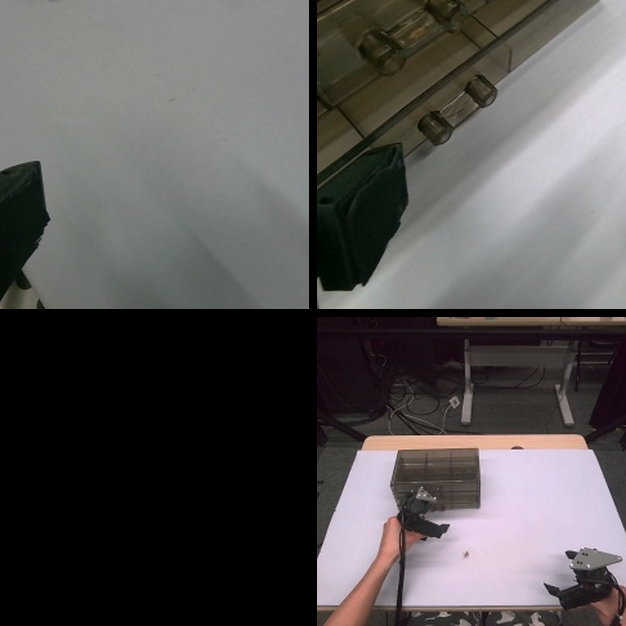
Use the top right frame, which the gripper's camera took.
How far off is the drawer handle at pixel (457, 109) from whoever took this picture?
a: 26.8 cm
b: 12.2 cm
c: 18.1 cm
b
How far off is point (613, 147) from whoever took this picture?
a: 4.0 cm
b: 8.7 cm
c: 12.7 cm
d: 5.9 cm
c
How far off is point (536, 142) from whoever took this picture?
a: 13.0 cm
b: 20.0 cm
a
How far off is point (572, 57) from whoever took this picture?
a: 14.4 cm
b: 26.6 cm
a
How far off is point (606, 290) from whoever took this picture?
a: 10.7 cm
b: 22.9 cm
a
